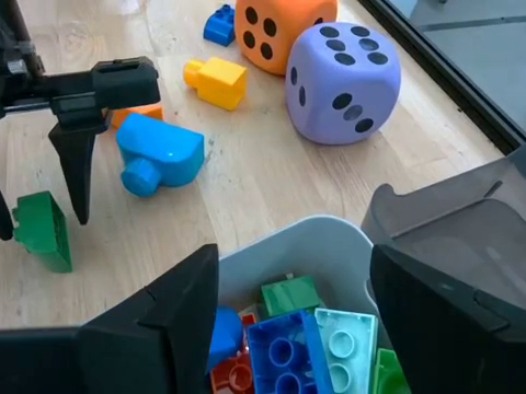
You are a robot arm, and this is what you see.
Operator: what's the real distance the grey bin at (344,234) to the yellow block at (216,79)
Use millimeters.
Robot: 199 millimeters
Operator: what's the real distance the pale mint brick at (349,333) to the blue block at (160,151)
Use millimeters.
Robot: 178 millimeters
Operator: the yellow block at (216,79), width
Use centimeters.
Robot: 4.2 centimeters
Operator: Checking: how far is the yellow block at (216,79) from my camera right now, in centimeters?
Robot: 31.8 centimeters
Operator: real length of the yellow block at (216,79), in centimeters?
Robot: 6.1 centimeters
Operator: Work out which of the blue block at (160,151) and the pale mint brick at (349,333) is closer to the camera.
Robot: The pale mint brick
